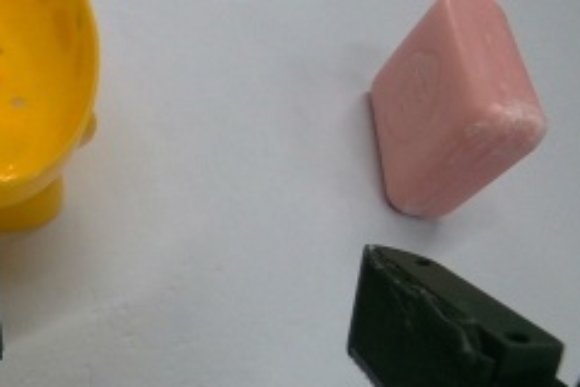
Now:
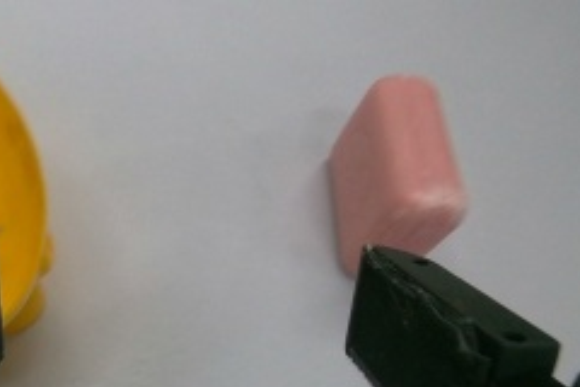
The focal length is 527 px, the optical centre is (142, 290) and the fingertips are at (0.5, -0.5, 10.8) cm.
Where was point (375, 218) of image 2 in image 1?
[443, 136]
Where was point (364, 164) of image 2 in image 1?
[425, 83]
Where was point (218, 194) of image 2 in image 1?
[254, 112]
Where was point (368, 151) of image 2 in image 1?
[430, 69]
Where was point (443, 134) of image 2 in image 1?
[516, 53]
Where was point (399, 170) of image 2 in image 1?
[474, 83]
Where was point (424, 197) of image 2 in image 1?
[504, 110]
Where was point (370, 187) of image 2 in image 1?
[435, 104]
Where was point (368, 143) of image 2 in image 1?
[430, 61]
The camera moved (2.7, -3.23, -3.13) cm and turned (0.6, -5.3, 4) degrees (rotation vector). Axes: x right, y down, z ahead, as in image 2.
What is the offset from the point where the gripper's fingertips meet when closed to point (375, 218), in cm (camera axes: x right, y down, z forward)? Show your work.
Same point in image 1: (443, 136)
Lens distortion: small
Corrected for the turn = (443, 136) rotated by (-0.6, 5.3, -4) degrees = (498, 110)
Parallax in x = 498 - 375 = 123 px
Pixels from centre = 498 - 142 = 356 px
Depth = (focal length × move right - pixels from centre × move ahead) / parallax = (527 × 2.7 - 356 × (-3.13)) / 123 = (1422.9 - (-1114.28)) / 123 = 2537.18 / 123 = 20.6 cm
Right of the camera = (x - centre x) × depth / focal length = (375 - 142) × 20.6 / 527 = 9.1 cm
Down from the camera = (y - centre y) × depth / focal length = (218 - 290) × 20.6 / 527 = -2.8 cm
From the fingertips = (right, down, depth) - fingertips = (9.1, -2.8, 20.6) - (0.5, -0.5, 10.8) = (8.6, -2.3, 9.8) cm
Is that point where the fingertips would close? no
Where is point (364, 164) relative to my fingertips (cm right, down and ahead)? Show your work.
Same point in image 1: (425, 83)
Lens distortion: small
Corrected for the turn = (425, 83) rotated by (-0.6, 5.3, -4) degrees = (474, 56)
Parallax in x = 474 - 364 = 110 px
Pixels from centre = 474 - 142 = 332 px
Depth = (focal length × move right - pixels from centre × move ahead) / parallax = (527 × 2.7 - 332 × (-3.13)) / 110 = (1422.9 - (-1039.16)) / 110 = 2462.06 / 110 = 22.4 cm
Right of the camera = (x - centre x) × depth / focal length = (364 - 142) × 22.4 / 527 = 9.4 cm
Down from the camera = (y - centre y) × depth / focal length = (164 - 290) × 22.4 / 527 = -5.4 cm
From the fingertips = (right, down, depth) - fingertips = (9.4, -5.4, 22.4) - (0.5, -0.5, 10.8) = (8.9, -4.9, 11.6) cm
Is that point where the fingertips would close? no
